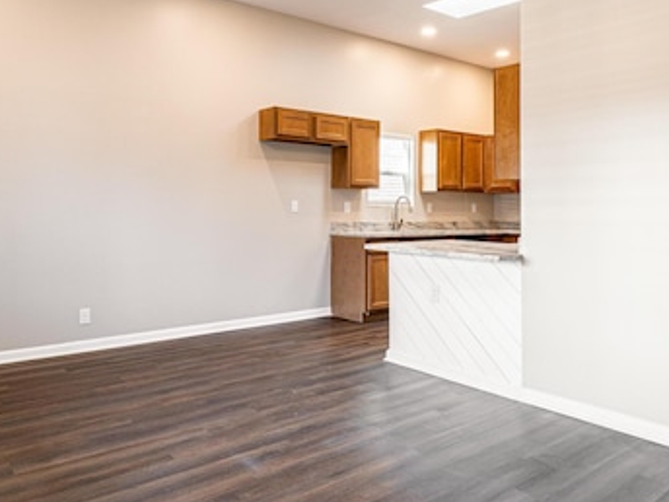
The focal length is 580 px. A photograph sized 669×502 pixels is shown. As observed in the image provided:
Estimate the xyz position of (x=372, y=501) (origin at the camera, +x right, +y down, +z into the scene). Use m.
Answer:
(0.16, 1.00, 2.36)

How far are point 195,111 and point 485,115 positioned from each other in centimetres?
431

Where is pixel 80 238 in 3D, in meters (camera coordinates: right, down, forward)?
(-2.06, -0.11, 4.88)

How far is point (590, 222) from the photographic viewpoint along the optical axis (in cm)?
312

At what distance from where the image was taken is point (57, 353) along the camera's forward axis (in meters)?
4.80

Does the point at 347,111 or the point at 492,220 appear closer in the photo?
the point at 347,111

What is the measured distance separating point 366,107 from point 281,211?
166cm

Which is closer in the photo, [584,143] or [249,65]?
[584,143]

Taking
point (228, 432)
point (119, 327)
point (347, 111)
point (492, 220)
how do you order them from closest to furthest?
point (228, 432)
point (119, 327)
point (347, 111)
point (492, 220)

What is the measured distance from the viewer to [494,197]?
831 cm

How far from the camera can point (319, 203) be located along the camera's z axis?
6309mm

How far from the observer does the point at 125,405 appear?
358 cm

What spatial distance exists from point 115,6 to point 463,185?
4.47 meters

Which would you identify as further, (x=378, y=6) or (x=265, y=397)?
(x=378, y=6)

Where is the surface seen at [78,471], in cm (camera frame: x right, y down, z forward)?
(-113, 98, 271)

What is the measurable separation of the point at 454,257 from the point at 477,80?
477cm

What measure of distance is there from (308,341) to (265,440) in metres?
2.19

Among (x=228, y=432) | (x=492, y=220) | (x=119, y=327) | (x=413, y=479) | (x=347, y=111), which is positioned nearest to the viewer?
(x=413, y=479)

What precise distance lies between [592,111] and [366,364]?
2.40 meters

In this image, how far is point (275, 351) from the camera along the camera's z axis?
15.8 feet

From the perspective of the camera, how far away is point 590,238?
3127mm

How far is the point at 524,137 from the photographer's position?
3.43 metres

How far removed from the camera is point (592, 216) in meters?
3.11
